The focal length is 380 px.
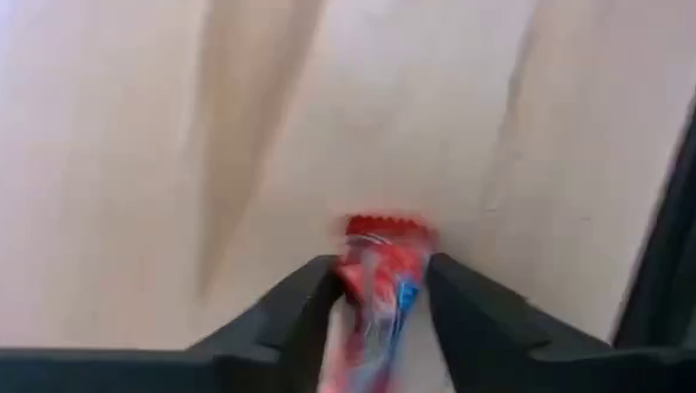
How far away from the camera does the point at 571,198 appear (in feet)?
0.324

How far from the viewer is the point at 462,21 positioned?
0.092 metres

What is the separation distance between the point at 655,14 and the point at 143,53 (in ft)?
0.406

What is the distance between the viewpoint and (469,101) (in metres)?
0.095

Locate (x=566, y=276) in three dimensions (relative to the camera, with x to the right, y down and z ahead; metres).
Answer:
(0.059, 0.022, 0.102)

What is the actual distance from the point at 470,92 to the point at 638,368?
71 millimetres

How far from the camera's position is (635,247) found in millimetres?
100

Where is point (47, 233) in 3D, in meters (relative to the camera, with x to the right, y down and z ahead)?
(-0.082, 0.010, 0.103)

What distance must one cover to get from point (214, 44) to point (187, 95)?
1.4cm

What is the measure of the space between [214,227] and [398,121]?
0.182ft

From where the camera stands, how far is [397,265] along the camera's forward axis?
91 mm

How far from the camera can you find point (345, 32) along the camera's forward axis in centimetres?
9.3

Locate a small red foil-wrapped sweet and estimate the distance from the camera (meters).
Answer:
(378, 290), 0.091 meters

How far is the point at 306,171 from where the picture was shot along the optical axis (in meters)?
0.099

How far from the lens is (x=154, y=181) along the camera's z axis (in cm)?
10.0
